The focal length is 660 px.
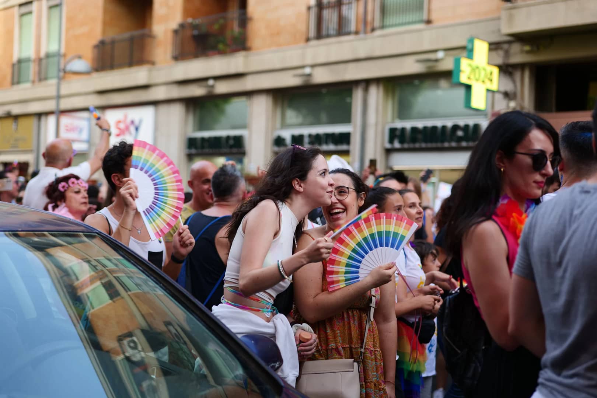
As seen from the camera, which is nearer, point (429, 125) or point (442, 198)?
point (442, 198)

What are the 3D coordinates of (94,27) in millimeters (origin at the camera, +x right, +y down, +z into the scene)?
(-7107, -5953, 23047)

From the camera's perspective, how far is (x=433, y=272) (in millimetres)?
3904

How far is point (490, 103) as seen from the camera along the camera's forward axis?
14016mm

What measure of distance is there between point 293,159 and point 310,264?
55 cm

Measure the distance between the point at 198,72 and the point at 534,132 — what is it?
17546mm

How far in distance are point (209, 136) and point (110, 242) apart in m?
17.3

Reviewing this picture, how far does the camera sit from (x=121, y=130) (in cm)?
2173

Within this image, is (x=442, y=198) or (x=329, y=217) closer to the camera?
(x=329, y=217)

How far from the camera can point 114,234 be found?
4.00 m

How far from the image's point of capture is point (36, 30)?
25203 millimetres

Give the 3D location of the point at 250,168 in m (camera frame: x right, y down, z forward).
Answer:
(-1.32, -0.84, 18.16)

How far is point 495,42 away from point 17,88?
1948 cm

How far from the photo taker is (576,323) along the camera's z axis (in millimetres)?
1812

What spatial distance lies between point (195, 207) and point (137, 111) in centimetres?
1616

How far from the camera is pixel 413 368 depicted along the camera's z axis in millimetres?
4160

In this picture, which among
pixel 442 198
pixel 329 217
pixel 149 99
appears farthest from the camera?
pixel 149 99

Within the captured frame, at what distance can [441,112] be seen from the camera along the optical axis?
15.0 m

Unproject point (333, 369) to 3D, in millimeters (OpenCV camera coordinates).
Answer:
(173, 845, 3291)

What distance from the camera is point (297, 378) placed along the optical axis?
332 centimetres

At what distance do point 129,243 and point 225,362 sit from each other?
1.86 metres

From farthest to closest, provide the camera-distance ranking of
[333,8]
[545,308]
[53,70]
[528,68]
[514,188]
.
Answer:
[53,70] → [333,8] → [528,68] → [514,188] → [545,308]

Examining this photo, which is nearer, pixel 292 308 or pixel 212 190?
pixel 292 308
